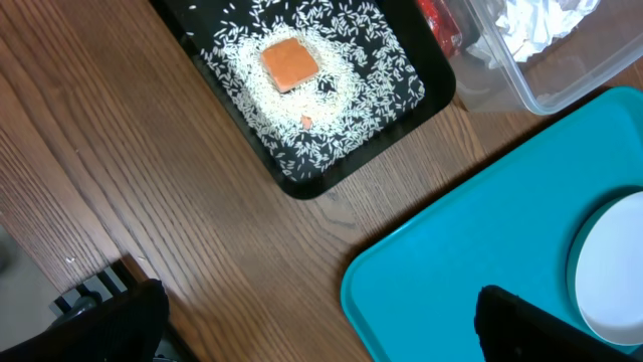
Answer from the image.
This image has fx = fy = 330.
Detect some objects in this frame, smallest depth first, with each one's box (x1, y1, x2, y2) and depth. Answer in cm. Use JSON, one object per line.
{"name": "orange block", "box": [261, 38, 318, 93], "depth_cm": 28.1}
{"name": "black tray", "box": [151, 0, 455, 199], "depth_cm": 28.6}
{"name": "red plastic package", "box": [417, 0, 462, 57], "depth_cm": 29.6}
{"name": "clear plastic container", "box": [445, 0, 643, 115], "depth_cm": 31.3}
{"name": "blue tray", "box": [342, 88, 643, 362], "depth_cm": 35.4}

